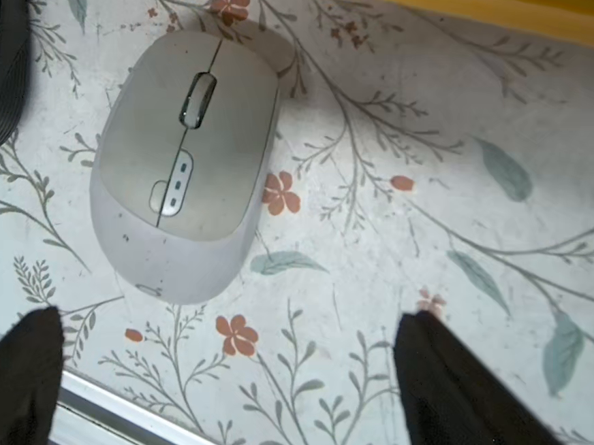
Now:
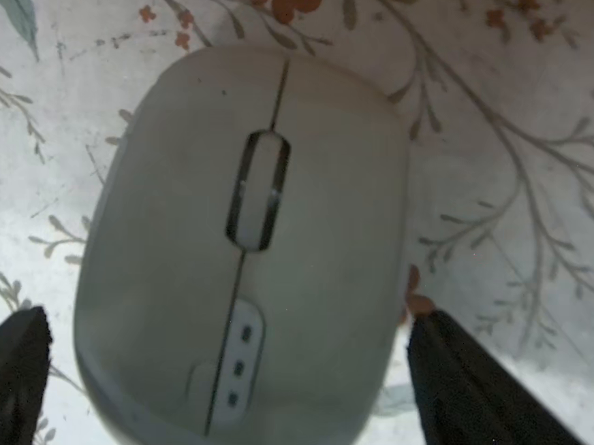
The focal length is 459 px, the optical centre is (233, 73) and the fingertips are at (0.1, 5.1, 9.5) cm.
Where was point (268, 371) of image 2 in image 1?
[193, 187]
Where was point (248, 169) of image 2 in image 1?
[193, 90]
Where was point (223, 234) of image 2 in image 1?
[177, 119]
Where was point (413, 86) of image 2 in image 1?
[292, 67]
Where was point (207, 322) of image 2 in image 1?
[163, 161]
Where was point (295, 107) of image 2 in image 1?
[222, 62]
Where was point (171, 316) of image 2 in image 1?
[146, 158]
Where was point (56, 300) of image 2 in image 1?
[70, 191]
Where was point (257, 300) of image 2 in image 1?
[191, 151]
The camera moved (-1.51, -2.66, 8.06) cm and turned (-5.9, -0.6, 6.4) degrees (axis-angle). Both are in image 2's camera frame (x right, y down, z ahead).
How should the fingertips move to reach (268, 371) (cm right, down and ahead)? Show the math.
Same point in image 1: (193, 187)
Lens distortion: small
Without the rotation = (193, 187) rotated by (5.9, 0.6, -6.4) degrees = (209, 141)
Disparity in y = 141 - 371 = -230 px
Pixels from centre = 141 - 73 = 68 px
Depth = (focal length × move down - pixels from centre × move ahead) / disparity = (459 × (-2.66) - 68 × 8.06) / (-230) = (-1220.94 - 548.08) / (-230) = -1769.02 / (-230) = 7.7 cm
Right of the camera ≈ 0.6 cm
Down from the camera ≈ 4.7 cm
From the fingertips = (right, down, depth) - fingertips = (0.6, 4.7, 7.7) - (0.1, 5.1, 9.5) = (0.5, -0.4, -1.8) cm
Between the fingers? maybe
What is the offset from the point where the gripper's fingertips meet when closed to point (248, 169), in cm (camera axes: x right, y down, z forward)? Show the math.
Same point in image 1: (193, 90)
Lens distortion: small
Without the rotation = (193, 90) rotated by (5.9, 0.6, -6.4) degrees = (197, 47)
Disparity in y = 47 - 169 = -122 px
Pixels from centre = 47 - 73 = -26 px
Depth = (focal length × move down - pixels from centre × move ahead) / disparity = (459 × (-2.66) - (-26) × 8.06) / (-122) = (-1220.94 - (-209.56)) / (-122) = -1011.38 / (-122) = 8.3 cm
Right of the camera = (x - centre x) × depth / focal length = (248 - 233) × 8.3 / 459 = 0.3 cm
Down from the camera = (y - centre y) × depth / focal length = (169 - 73) × 8.3 / 459 = 1.7 cm
From the fingertips = (right, down, depth) - fingertips = (0.3, 1.7, 8.3) - (0.1, 5.1, 9.5) = (0.2, -3.4, -1.2) cm
Between the fingers? no
